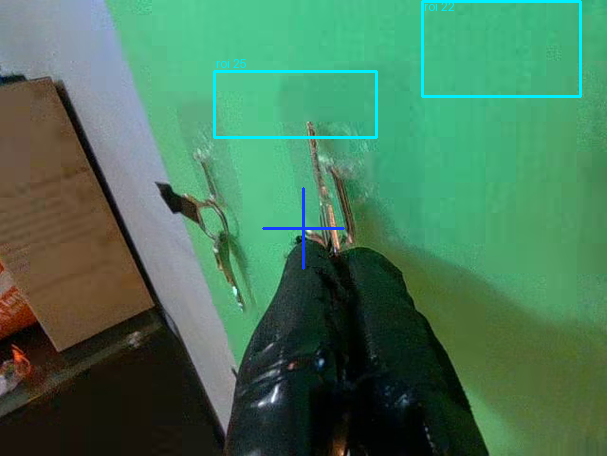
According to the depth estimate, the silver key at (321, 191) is 11.8 cm from the camera.
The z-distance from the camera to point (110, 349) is 60.8 cm.
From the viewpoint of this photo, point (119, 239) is 62.1 cm away.
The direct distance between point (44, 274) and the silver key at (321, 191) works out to 61.5 cm.
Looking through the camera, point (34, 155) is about 53.9 cm away.
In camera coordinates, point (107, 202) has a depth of 60.1 cm.
